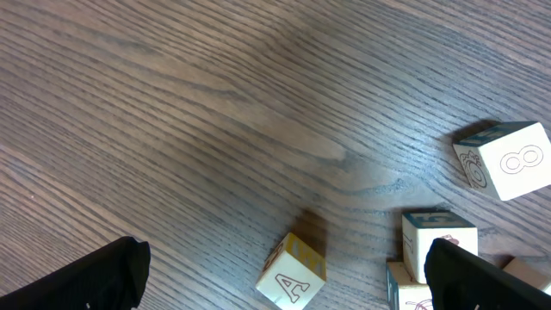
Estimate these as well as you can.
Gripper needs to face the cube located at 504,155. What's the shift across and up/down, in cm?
11.3 right; 1.2 up
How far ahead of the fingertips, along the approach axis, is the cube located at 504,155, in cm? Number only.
5.2
